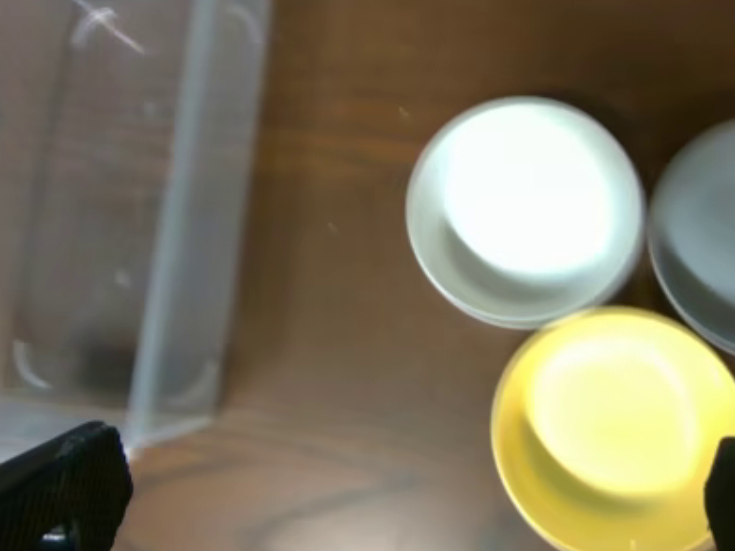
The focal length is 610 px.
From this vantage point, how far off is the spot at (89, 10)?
450mm.
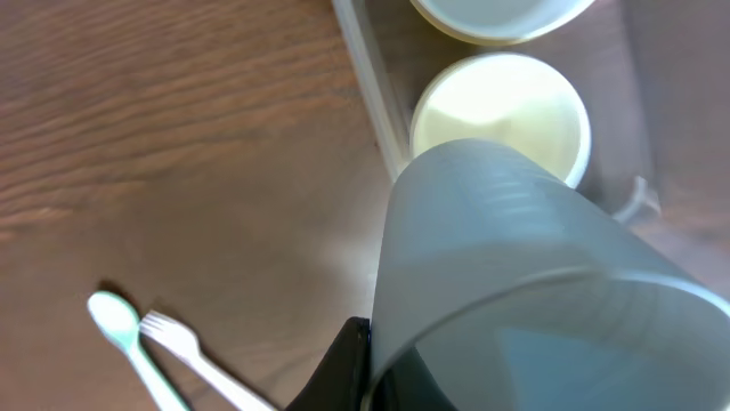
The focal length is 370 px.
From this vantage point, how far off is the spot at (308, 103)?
271mm.
